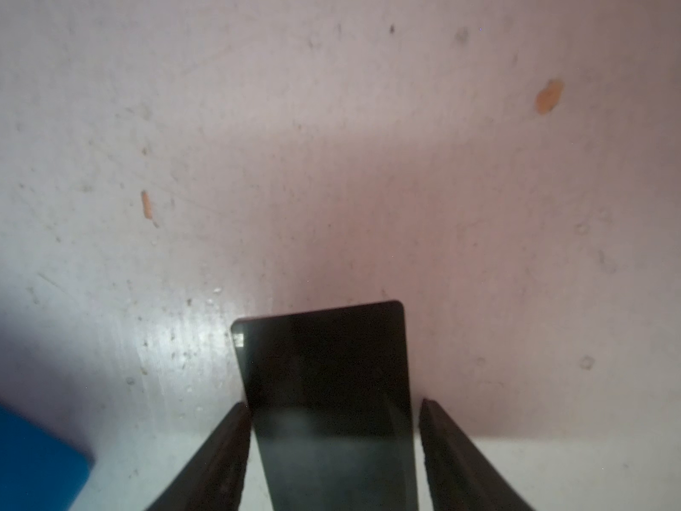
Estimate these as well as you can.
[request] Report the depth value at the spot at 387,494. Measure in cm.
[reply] 10.3 cm.
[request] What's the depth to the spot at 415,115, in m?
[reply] The spot at 415,115 sits about 0.074 m away.
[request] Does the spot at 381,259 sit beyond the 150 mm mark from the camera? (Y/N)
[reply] N.
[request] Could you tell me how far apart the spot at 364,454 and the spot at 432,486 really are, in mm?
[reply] Close to 23 mm.
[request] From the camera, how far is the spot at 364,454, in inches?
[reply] Looks like 3.9 in.
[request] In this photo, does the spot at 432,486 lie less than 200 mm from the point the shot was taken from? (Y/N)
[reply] Y.
